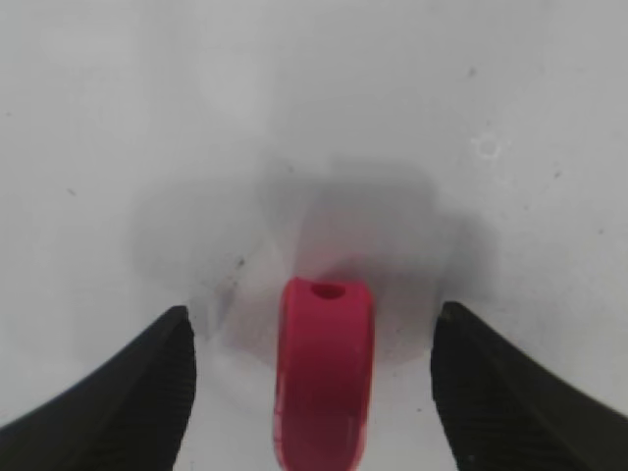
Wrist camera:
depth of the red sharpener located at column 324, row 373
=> 97 mm
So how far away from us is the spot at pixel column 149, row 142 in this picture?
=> 114 mm
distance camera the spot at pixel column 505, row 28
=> 104 mm
